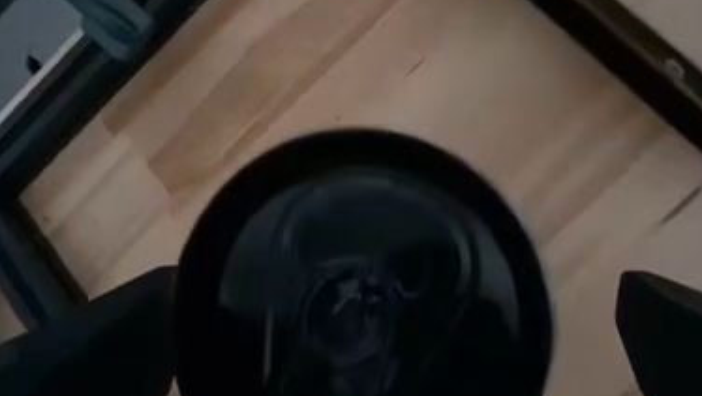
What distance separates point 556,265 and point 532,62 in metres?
0.080

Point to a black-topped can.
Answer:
(359, 321)

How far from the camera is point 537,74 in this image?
0.780 feet

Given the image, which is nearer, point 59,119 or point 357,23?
point 357,23

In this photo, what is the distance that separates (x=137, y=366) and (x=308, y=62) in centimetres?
19.8

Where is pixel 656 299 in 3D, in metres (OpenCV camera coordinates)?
(0.049, 0.016, 0.095)

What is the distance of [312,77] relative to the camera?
26.4 centimetres

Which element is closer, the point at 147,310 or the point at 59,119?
the point at 147,310

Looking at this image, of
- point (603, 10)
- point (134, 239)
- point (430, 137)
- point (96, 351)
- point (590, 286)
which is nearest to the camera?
point (96, 351)

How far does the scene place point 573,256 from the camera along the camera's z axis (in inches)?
8.88

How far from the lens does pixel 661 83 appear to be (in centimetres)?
20.5

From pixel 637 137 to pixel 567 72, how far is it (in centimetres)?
3.6

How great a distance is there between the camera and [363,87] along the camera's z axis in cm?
25.7

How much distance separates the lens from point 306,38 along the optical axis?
267mm

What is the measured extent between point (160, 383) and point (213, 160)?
0.611ft

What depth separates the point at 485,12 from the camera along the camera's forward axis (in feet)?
0.810

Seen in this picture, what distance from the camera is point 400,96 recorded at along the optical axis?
252 mm

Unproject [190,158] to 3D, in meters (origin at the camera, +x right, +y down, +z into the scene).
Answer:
(-0.072, -0.018, 0.275)
